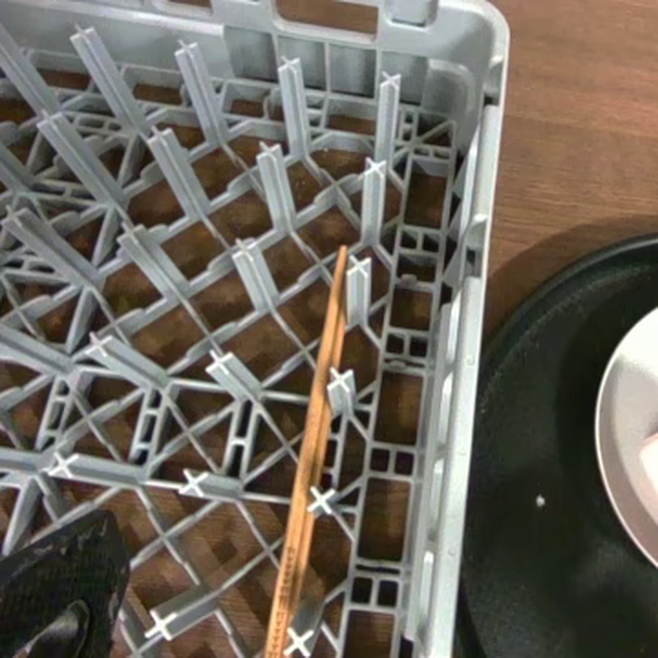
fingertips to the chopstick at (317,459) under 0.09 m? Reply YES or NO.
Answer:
NO
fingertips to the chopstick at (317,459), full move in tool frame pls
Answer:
left 0.053 m, down 0.128 m, forward 0.181 m
